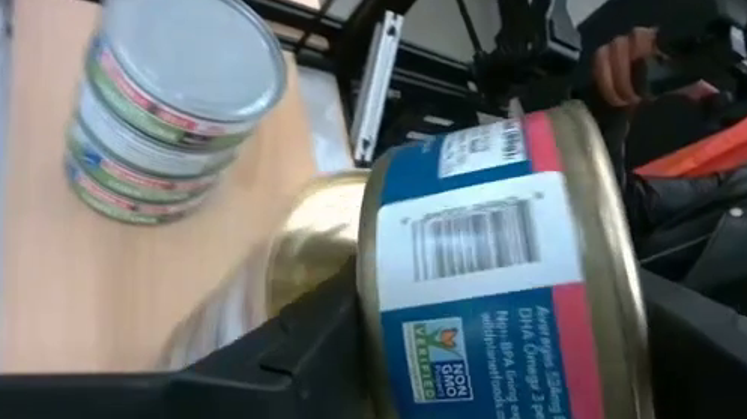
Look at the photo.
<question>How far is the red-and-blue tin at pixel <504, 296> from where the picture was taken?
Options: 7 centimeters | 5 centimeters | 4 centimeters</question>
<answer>7 centimeters</answer>
